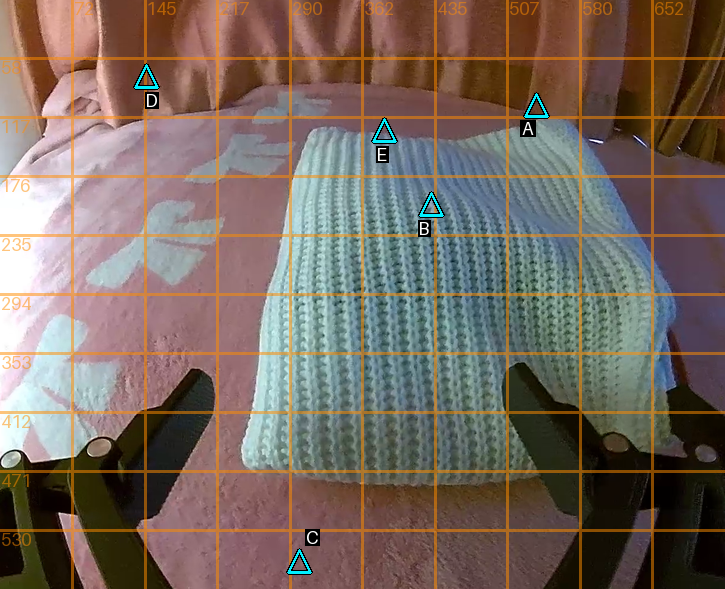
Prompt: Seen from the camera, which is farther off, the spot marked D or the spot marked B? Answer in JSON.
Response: {"estimate": "spot marked D"}

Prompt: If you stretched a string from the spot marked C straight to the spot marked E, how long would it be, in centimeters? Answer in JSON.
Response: {"estimate_cm": 39.3}

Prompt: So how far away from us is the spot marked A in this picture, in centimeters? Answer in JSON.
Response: {"estimate_cm": 41.5}

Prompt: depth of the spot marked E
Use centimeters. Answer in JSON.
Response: {"estimate_cm": 37.6}

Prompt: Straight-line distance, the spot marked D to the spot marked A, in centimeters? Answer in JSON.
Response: {"estimate_cm": 53.7}

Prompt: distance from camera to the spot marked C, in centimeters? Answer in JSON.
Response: {"estimate_cm": 11.7}

